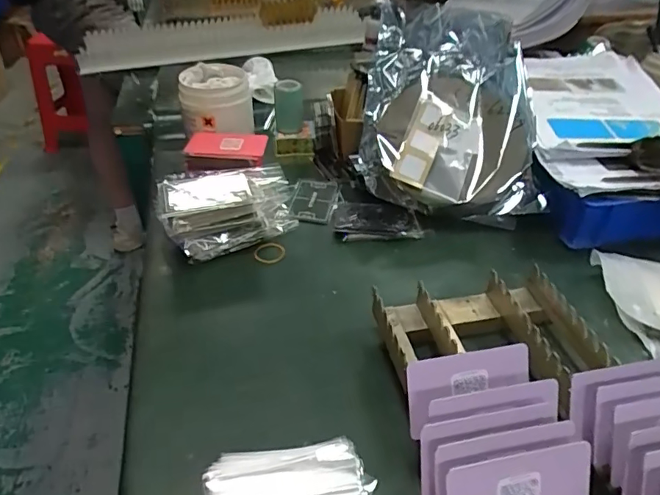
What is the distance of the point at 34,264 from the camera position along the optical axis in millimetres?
1640

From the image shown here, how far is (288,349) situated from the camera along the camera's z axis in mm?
415

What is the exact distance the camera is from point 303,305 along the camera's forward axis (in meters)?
0.456

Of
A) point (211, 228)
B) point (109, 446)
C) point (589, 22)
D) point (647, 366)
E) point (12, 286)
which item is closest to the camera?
point (647, 366)

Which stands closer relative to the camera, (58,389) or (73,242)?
(58,389)

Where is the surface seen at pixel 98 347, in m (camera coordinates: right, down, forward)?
(-0.636, 0.274, 1.346)

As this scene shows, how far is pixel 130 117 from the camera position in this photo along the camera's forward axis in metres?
0.787

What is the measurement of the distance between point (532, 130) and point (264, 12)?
2.234ft

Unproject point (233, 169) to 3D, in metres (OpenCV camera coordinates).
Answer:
(-0.109, -0.088, 0.551)

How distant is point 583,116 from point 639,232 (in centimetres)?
17.3

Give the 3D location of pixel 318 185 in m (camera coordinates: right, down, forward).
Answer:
(-0.015, -0.079, 0.624)

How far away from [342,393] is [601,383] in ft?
0.608

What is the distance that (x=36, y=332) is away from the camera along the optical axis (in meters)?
1.401

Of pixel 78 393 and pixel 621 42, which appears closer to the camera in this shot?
pixel 621 42

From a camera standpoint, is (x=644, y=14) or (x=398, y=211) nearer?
(x=398, y=211)

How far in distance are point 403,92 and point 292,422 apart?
399 millimetres

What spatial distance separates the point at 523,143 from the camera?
0.548 metres

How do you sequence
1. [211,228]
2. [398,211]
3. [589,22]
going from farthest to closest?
[589,22] → [398,211] → [211,228]

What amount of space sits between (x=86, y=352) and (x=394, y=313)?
1182 millimetres

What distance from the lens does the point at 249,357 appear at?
1.355ft

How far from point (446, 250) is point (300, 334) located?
20.4 centimetres

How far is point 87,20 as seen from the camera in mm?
1191

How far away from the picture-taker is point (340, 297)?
478 millimetres
